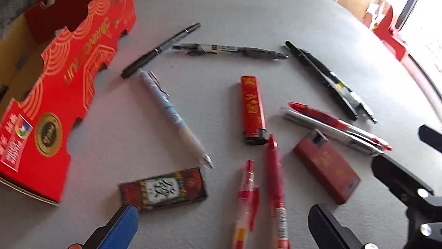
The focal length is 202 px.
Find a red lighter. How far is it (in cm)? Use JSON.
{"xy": [252, 107], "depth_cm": 18.1}
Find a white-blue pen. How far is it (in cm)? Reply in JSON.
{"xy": [175, 118], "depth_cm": 17.1}
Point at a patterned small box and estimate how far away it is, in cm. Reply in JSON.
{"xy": [163, 189], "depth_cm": 14.0}
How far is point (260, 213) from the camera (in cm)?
14.6
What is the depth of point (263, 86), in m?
0.205
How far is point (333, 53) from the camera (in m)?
0.261
